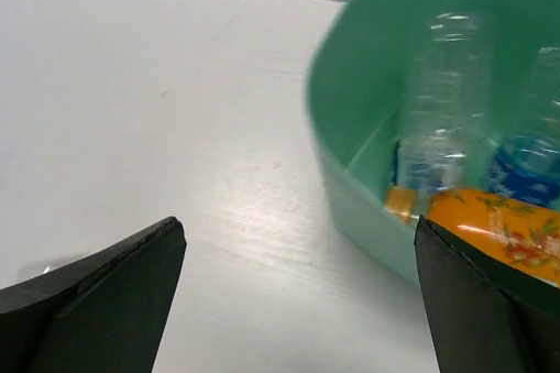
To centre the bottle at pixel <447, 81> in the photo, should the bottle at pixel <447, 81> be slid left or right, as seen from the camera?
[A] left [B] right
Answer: A
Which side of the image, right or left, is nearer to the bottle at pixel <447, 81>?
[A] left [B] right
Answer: B
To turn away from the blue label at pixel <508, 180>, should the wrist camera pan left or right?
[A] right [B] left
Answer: B
